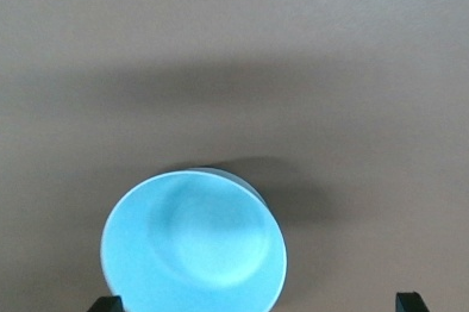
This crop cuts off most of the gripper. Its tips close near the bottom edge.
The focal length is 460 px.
The side offset from the fingertips to the blue bowl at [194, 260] works out to 2.4 inches to the left.
From where the picture was taken, the blue bowl is about 13.8 inches away.
